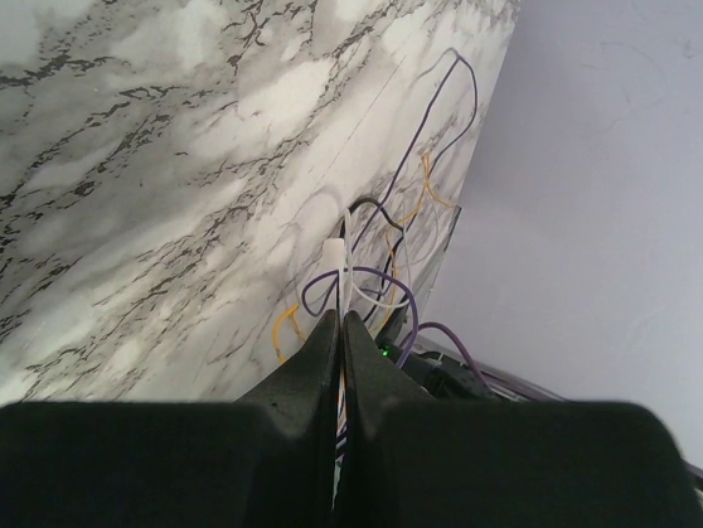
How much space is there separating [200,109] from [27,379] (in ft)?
0.26

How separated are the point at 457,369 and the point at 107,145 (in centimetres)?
43.4

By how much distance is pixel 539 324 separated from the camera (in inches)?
30.66

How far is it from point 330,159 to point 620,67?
0.50 metres

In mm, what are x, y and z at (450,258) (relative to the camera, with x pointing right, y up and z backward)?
(158, 8, -793)

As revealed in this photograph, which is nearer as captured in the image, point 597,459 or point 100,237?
point 597,459

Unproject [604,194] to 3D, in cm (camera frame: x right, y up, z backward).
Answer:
(32.9, 9.0, -64.0)

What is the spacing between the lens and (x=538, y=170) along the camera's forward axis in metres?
0.66

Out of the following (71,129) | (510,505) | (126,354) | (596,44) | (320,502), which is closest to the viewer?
(510,505)

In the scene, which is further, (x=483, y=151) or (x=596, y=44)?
(x=483, y=151)

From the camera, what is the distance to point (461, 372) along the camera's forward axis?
1.593 ft

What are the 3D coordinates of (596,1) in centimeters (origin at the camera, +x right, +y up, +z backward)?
(27.3, 29.2, -54.0)

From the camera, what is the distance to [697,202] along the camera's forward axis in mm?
597

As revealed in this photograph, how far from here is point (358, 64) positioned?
0.21 m

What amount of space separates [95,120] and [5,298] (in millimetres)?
41

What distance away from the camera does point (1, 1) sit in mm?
77

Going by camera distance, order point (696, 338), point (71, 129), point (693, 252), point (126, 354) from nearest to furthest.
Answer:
point (71, 129) < point (126, 354) < point (693, 252) < point (696, 338)

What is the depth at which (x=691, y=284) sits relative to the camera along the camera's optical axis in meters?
0.65

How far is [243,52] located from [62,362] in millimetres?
95

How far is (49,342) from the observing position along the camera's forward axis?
11.5cm

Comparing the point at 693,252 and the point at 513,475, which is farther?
the point at 693,252

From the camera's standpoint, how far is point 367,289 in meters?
0.39

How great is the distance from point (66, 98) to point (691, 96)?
64.7 centimetres
